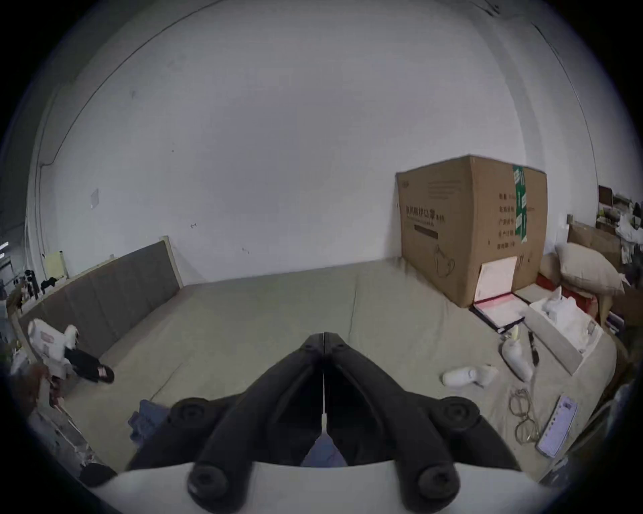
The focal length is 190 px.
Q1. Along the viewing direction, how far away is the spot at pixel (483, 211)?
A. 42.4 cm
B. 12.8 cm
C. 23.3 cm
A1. A. 42.4 cm

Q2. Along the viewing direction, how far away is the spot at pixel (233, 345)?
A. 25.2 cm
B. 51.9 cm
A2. B. 51.9 cm

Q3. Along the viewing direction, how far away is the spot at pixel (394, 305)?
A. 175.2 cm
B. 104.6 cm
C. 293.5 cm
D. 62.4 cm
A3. D. 62.4 cm

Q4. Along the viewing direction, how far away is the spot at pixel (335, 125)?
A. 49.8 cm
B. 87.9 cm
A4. B. 87.9 cm

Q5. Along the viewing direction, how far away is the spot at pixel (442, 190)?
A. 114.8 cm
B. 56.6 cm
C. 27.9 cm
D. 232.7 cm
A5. B. 56.6 cm

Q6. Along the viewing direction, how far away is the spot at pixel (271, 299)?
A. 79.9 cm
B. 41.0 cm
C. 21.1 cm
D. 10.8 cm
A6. A. 79.9 cm

